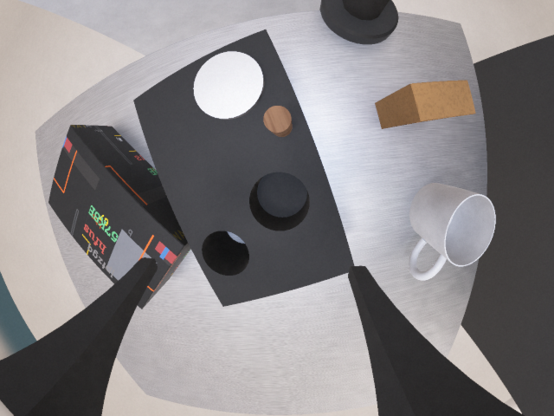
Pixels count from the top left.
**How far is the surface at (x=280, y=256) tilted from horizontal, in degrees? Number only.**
0

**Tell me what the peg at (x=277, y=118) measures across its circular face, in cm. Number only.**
1.5

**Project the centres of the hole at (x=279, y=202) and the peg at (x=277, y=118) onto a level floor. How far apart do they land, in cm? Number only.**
5.7

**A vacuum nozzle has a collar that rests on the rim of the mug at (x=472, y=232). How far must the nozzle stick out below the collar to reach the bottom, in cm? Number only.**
7.4

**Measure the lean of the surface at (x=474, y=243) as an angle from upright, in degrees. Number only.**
0

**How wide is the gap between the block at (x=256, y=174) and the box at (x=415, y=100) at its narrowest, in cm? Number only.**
8.3

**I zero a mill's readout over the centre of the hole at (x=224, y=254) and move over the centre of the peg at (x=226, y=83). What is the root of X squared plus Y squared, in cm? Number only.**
13.7

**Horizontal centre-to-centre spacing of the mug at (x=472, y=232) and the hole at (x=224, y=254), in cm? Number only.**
23.3

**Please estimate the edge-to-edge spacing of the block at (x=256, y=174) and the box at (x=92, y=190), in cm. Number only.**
0.4

